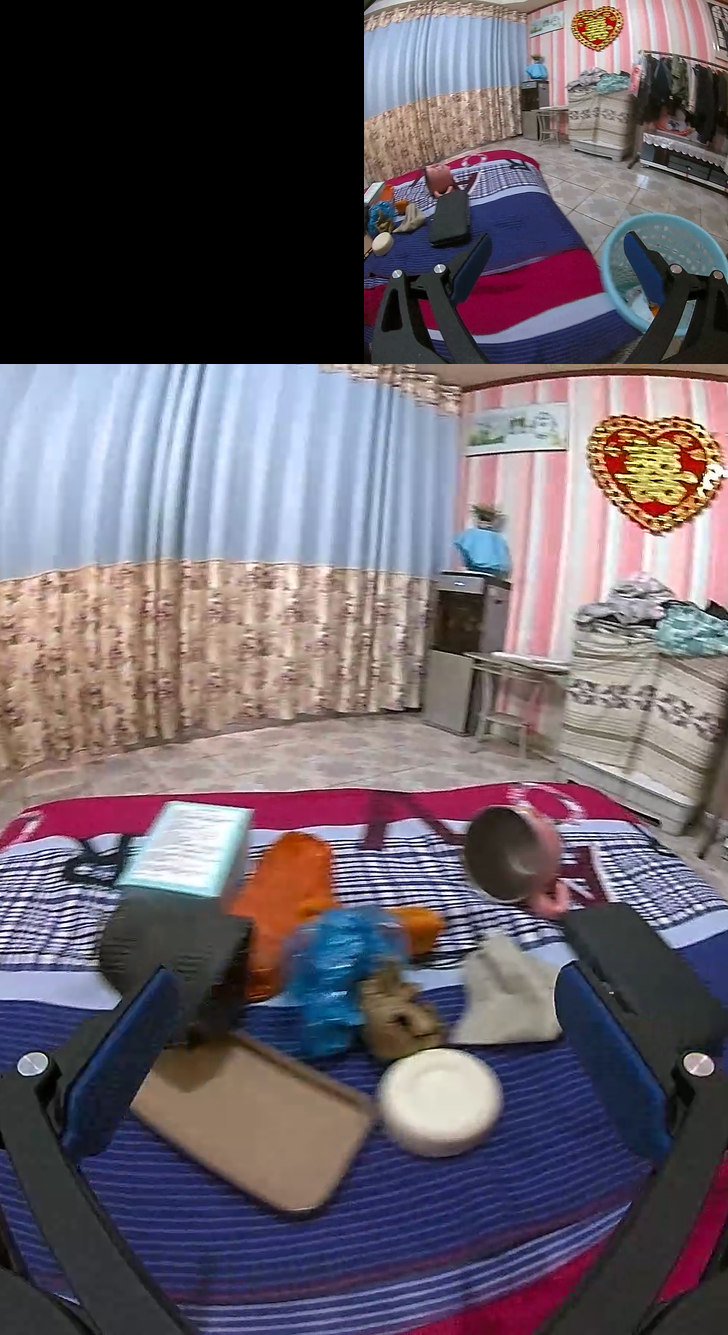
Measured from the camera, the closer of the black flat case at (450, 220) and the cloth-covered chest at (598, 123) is the black flat case.
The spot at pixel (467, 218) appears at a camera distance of 11 inches.
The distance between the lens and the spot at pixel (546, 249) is 9 inches.
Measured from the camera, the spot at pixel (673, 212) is 40 inches away.
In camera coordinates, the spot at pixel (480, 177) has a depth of 18 inches.
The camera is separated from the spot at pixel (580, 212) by 45 inches.
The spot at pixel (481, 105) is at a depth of 95 inches.
